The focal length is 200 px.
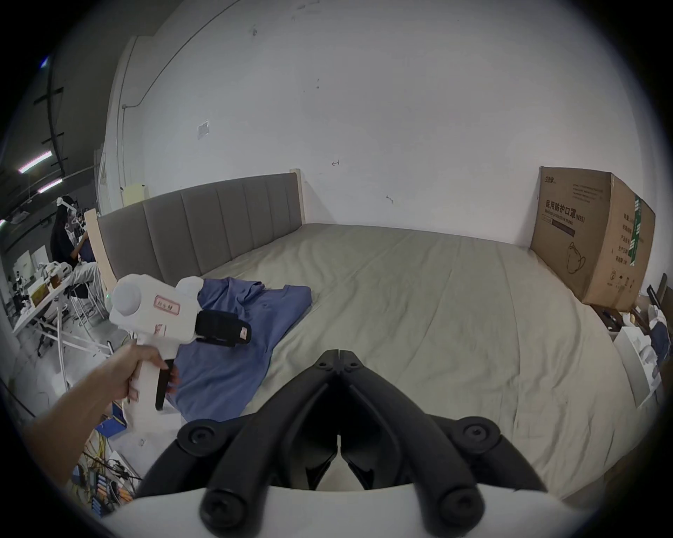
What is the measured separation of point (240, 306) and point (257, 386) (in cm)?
24.8

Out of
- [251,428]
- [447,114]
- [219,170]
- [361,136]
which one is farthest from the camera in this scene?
[219,170]

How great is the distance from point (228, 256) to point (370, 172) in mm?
888

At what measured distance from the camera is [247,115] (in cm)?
115.9

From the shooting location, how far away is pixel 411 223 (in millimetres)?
1101

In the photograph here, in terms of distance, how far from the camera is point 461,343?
0.337 m

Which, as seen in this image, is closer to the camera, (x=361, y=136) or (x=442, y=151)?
(x=442, y=151)

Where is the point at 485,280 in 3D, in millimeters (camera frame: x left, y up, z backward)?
(-490, -37, -537)

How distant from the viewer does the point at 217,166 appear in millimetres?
1491

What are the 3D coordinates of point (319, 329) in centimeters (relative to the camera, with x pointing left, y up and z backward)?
(3.6, -12.8, -41.3)

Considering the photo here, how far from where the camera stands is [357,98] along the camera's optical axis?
0.880 meters

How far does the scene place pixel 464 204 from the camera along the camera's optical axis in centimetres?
92.7

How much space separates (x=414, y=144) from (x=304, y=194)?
0.775m

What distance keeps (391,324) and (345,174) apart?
3.287 ft

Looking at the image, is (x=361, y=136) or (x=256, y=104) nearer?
(x=361, y=136)

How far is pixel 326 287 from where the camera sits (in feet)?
1.848

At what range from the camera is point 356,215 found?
121.7 cm

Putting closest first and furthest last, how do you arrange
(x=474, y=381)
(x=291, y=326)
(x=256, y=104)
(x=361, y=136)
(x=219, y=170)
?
(x=474, y=381), (x=291, y=326), (x=361, y=136), (x=256, y=104), (x=219, y=170)

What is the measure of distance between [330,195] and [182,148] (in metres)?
2.011

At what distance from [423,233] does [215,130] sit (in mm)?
1950

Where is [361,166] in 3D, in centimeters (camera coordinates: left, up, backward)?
(-14.9, 60.4, -107.2)

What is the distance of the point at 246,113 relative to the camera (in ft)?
3.787

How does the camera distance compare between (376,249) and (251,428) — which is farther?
(376,249)
